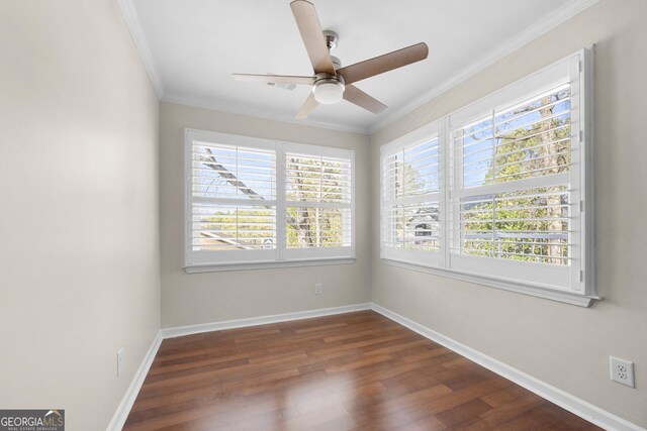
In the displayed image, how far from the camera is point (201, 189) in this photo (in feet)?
10.1

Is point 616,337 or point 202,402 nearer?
point 616,337

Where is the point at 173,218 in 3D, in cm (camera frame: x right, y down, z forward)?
(-157, 3, 296)

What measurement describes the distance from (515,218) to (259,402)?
7.27 ft

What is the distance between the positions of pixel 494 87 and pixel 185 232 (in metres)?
3.16

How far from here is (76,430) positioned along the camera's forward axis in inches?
45.6

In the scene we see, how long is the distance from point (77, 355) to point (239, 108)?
2724 mm

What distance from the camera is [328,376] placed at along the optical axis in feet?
7.18

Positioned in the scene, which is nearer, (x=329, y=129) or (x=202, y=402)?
(x=202, y=402)

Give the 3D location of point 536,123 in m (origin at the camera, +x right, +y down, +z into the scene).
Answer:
(1.48, -0.64, 1.97)

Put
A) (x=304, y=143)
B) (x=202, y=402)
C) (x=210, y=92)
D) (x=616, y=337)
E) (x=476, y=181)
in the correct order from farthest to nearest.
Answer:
(x=304, y=143) > (x=210, y=92) > (x=476, y=181) > (x=202, y=402) > (x=616, y=337)

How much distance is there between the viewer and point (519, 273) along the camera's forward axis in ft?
6.79

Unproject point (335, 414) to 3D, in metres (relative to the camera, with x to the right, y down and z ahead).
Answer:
(0.07, 1.24, 1.77)

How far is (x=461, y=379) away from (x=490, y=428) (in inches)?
20.1

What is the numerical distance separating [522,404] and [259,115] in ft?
11.5

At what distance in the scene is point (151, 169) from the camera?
255 cm

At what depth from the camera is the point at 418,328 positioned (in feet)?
9.99

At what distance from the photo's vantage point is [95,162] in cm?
136

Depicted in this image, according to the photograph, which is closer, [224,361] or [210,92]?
[224,361]

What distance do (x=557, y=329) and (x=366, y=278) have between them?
2232 mm

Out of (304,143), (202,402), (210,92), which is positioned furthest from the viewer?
(304,143)

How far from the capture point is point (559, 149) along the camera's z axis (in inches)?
73.2

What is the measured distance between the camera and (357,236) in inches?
151
